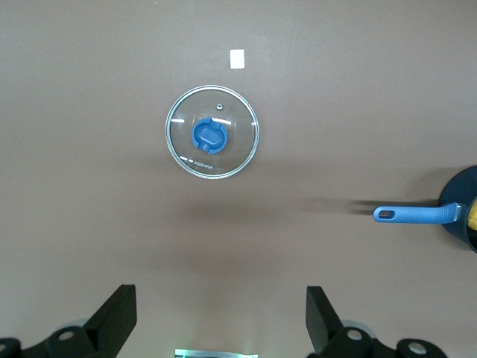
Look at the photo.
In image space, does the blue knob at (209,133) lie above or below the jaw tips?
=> The blue knob at (209,133) appears above the jaw tips in the photo.
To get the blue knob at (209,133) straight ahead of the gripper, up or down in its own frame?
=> Go up.
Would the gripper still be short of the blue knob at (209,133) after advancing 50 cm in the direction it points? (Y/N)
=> N
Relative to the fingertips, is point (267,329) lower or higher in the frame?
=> Point (267,329) is lower in the frame.
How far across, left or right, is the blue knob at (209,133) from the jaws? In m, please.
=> Estimate: 0.044 m to the left.
